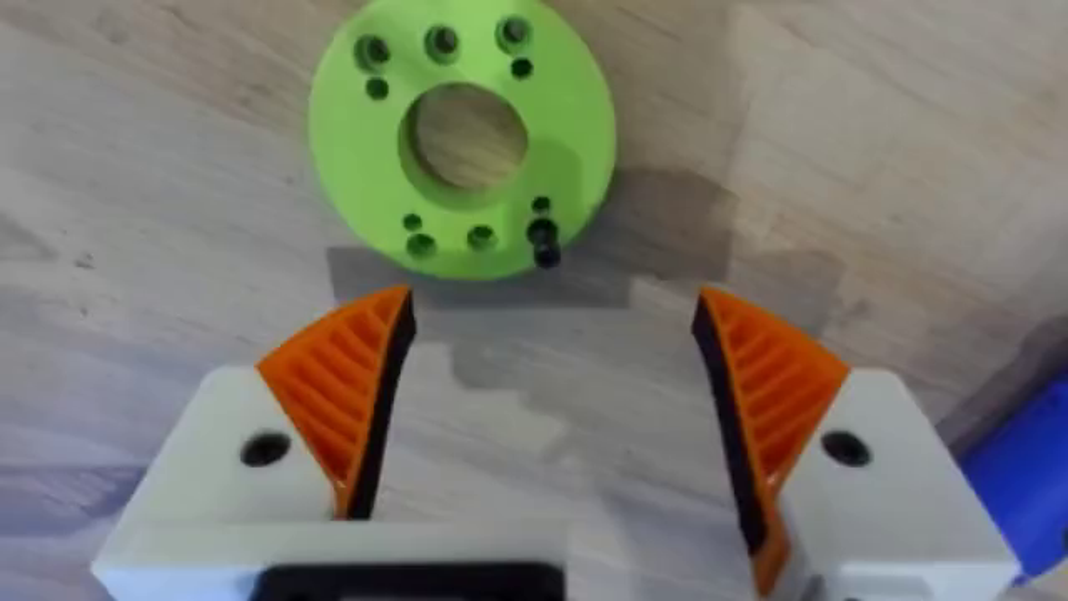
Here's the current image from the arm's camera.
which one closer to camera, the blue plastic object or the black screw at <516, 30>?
the black screw
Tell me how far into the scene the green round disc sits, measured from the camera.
about 17.3 centimeters
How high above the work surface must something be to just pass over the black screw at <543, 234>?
about 2.7 centimeters
